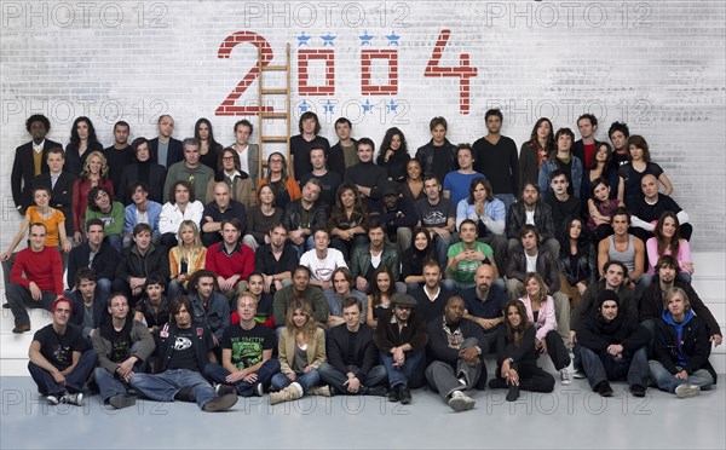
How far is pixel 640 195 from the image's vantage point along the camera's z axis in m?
12.0

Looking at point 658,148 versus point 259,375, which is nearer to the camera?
point 259,375

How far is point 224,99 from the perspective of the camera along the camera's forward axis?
13.5 metres

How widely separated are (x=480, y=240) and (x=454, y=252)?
1.36 feet

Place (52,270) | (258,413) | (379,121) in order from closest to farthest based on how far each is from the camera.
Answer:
1. (258,413)
2. (52,270)
3. (379,121)

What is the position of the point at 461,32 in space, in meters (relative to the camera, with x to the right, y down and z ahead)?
(1.07, -2.10, 13.54)

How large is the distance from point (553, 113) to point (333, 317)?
4224mm

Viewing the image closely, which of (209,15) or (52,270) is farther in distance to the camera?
(209,15)

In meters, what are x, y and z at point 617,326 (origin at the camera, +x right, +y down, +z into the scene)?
(2.12, 0.84, 10.34)

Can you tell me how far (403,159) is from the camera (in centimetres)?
1278

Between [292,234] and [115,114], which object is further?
[115,114]

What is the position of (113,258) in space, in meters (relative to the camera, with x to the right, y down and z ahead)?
(-2.26, 0.30, 11.22)

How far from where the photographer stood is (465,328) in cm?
1020

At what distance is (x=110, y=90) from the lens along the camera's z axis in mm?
13539

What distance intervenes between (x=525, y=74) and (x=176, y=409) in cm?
595

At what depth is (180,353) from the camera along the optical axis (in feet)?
33.0

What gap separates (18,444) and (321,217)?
392cm

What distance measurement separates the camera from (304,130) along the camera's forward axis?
13.0 m

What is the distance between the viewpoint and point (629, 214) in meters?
11.3

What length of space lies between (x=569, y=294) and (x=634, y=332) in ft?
3.43

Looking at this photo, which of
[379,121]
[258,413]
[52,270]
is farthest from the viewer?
[379,121]

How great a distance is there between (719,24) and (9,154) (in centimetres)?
787

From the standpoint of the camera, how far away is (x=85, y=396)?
10.1 m
